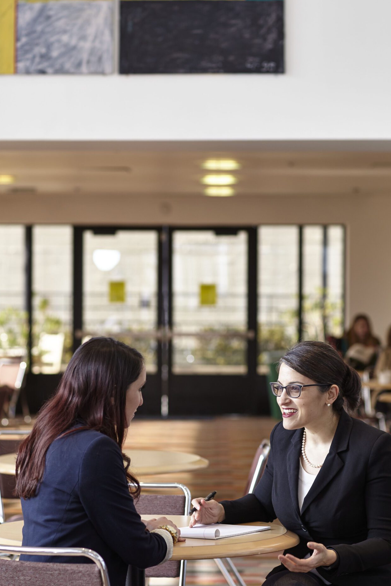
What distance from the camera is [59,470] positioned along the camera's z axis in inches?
88.1

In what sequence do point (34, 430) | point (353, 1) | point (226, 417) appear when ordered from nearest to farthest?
1. point (34, 430)
2. point (353, 1)
3. point (226, 417)

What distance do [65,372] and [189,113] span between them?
4766 millimetres

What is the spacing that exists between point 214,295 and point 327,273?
5.89ft

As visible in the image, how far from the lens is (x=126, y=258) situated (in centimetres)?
1444

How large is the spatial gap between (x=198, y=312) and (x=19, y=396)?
9.96 ft

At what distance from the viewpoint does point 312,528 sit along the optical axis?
2.75m

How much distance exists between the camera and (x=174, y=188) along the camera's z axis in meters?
13.3

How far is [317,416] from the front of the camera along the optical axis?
2.80 m

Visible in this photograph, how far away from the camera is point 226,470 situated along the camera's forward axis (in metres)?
9.01

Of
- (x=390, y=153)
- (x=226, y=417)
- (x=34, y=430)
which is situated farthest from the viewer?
(x=226, y=417)

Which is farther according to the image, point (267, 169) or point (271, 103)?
point (267, 169)

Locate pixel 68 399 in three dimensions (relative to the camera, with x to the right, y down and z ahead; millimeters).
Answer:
(-328, 276, 2370)

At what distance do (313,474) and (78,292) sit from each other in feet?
38.6

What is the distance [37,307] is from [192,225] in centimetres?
273

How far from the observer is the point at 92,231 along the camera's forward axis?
14.5 meters

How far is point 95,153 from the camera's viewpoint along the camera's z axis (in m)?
9.90

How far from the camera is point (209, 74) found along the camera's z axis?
6.95 meters

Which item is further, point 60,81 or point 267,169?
point 267,169

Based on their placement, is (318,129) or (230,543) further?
(318,129)

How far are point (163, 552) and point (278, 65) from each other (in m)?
5.19

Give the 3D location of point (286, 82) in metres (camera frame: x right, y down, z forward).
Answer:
(0.68, -1.57, 6.93)

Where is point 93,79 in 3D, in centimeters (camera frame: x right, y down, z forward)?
(-77, -161, 701)
